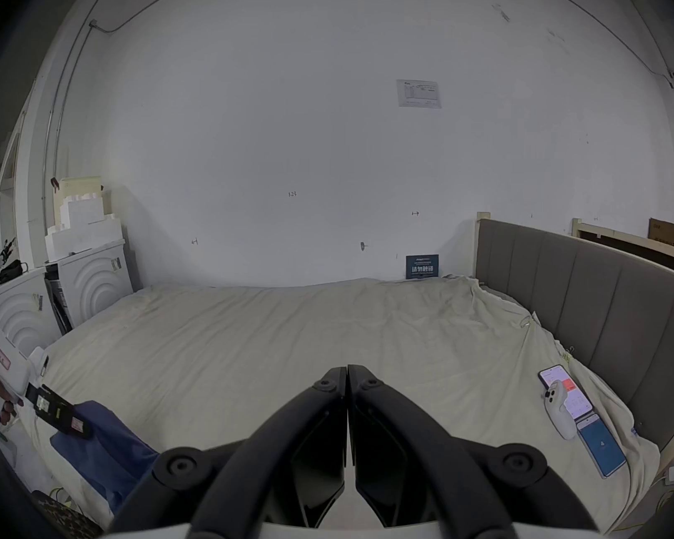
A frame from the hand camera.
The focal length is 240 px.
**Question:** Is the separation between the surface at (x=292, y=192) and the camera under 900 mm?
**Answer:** no

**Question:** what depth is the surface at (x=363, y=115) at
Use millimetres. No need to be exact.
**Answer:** 1003 mm

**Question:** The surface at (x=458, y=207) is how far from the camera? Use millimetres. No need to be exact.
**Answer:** 1085 mm

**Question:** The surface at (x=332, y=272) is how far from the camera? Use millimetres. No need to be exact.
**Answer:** 1236 mm

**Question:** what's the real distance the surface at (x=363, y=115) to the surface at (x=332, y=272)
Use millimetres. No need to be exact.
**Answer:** 823 mm

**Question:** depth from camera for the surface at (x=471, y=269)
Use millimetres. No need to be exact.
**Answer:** 1165 mm

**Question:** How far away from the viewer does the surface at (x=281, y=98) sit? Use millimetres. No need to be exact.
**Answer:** 1003 mm

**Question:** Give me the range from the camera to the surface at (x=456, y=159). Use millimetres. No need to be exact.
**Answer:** 1018 mm

